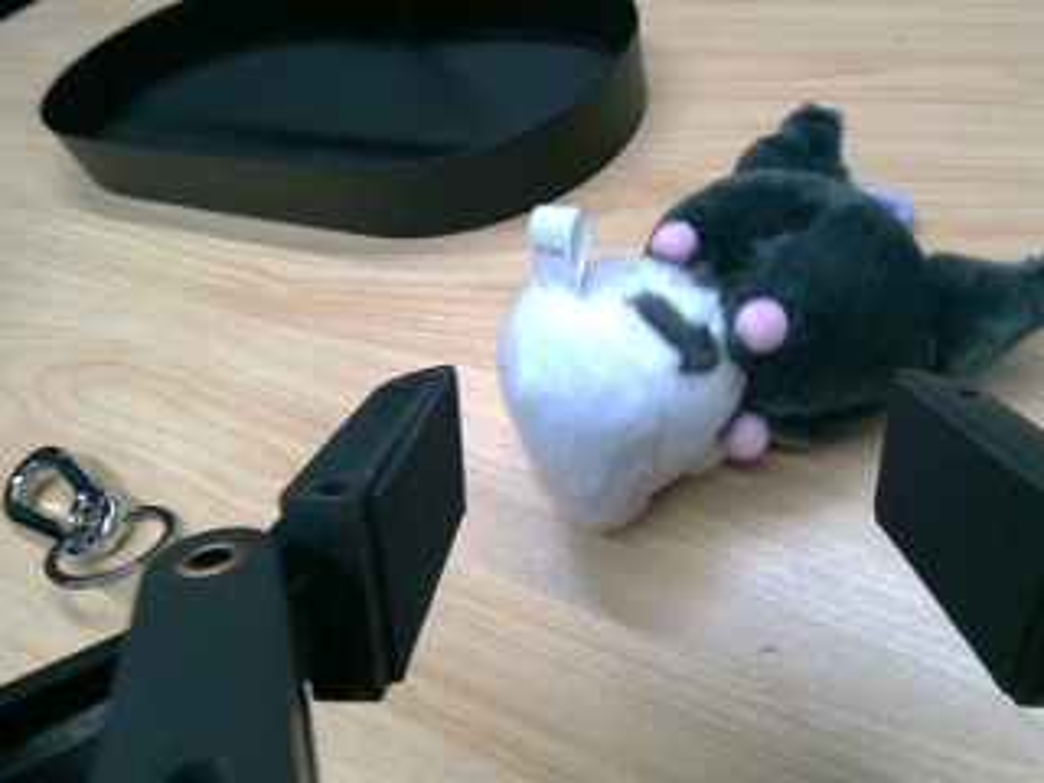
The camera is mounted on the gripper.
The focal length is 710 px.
The breadth of the white fabric tag is about 11 millimeters.
Between the black oval tray and the white fabric tag, the greater distance from the camera belongs to the black oval tray.
Seen from the camera, the plush toy lies at a depth of 145 millimeters.
